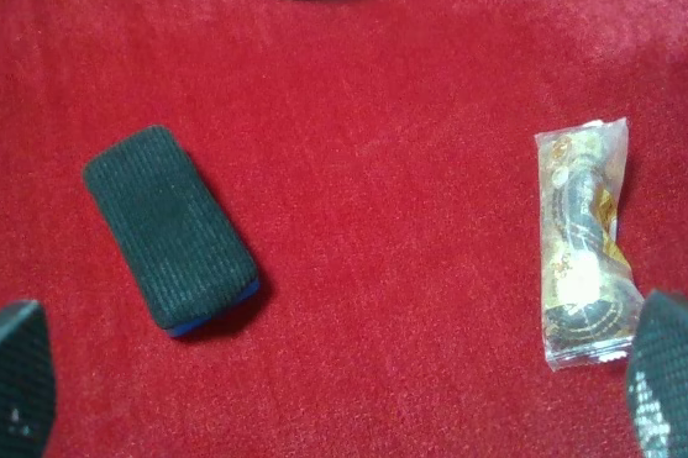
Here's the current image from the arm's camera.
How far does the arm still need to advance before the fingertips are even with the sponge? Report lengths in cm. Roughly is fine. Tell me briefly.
Looking down the gripper's axis, the fingertips are behind the sponge by 24 centimeters.
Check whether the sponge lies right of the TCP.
no
